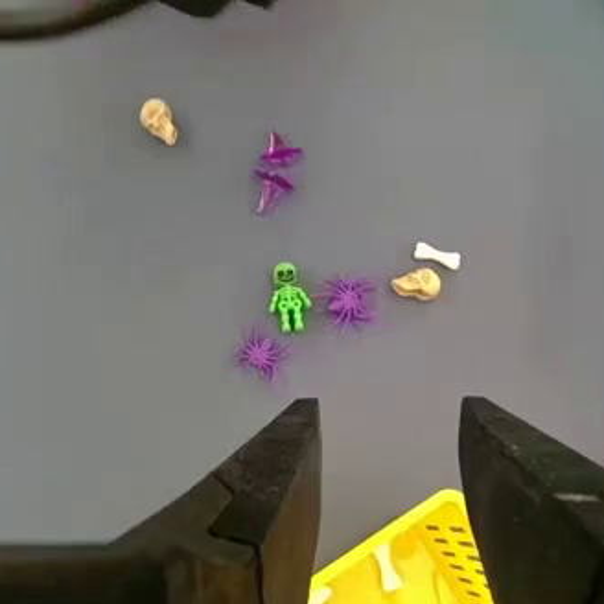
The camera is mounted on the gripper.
(1) Which is closer to your fingertips, the green skeleton or the skull?
Solution: Nearer: the green skeleton
(2) Would the gripper have to move left or right to meet the bone?
Solution: Right, judging by the image.
(3) What two moves in the plane perpendicular to the gripper's axis would put the TCP in line with the yellow tray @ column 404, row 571?
Solution: Move the gripper 0.8 inches right and 6.2 inches down.
(4) How far in front of the end effector tip, along its axis, is the yellow tray?
Solution: 5.3 inches in the pointing direction.
(5) distance from camera to the bone?
Solution: Estimated at 12.6 inches.
